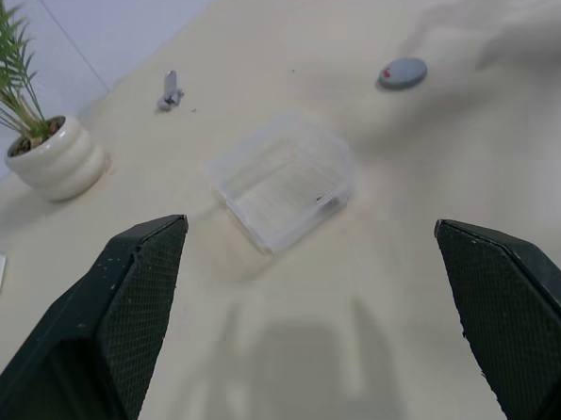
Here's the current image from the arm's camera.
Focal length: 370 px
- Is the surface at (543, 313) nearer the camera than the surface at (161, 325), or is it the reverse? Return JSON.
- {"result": "surface at (543, 313)"}
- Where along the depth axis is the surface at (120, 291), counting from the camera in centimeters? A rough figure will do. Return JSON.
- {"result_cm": 6}
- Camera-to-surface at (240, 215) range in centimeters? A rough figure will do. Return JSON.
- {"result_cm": 34}
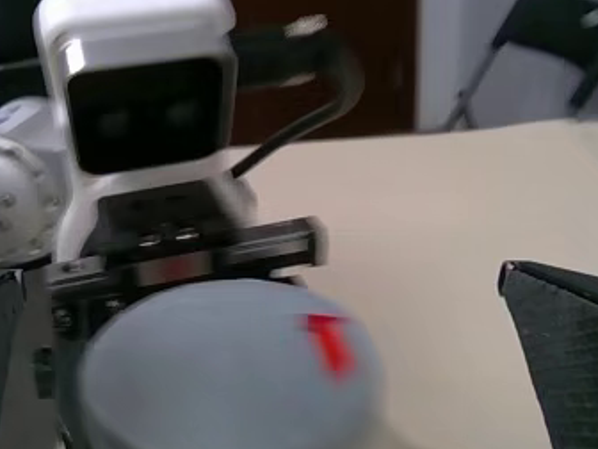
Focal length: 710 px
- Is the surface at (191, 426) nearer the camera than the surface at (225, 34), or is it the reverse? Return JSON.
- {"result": "surface at (191, 426)"}
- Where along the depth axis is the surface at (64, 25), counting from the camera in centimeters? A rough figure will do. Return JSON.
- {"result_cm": 16}
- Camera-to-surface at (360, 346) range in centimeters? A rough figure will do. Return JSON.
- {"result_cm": 12}
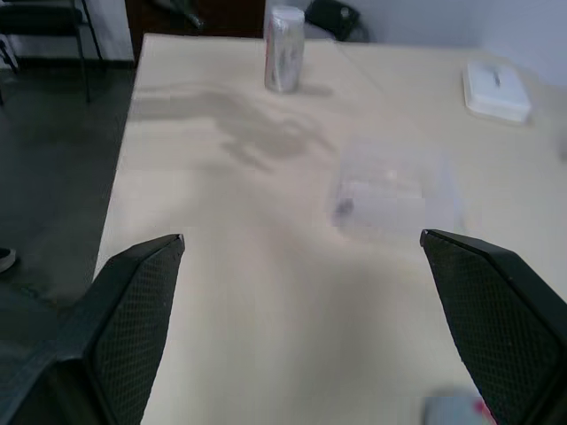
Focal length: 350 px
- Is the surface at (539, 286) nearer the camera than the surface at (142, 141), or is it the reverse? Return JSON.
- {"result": "surface at (539, 286)"}
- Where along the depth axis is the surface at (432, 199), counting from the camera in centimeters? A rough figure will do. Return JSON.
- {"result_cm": 35}
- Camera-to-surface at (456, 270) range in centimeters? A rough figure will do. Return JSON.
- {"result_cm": 8}
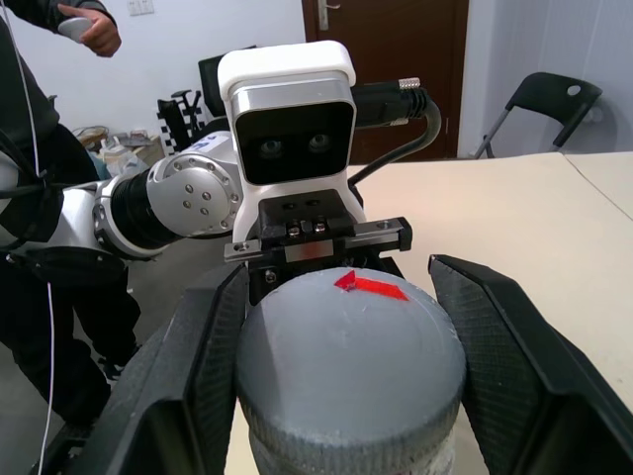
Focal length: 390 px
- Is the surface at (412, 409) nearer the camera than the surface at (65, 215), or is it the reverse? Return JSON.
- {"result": "surface at (412, 409)"}
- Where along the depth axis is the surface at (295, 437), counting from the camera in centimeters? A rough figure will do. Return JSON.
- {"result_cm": 6}
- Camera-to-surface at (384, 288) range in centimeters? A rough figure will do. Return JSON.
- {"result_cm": 9}
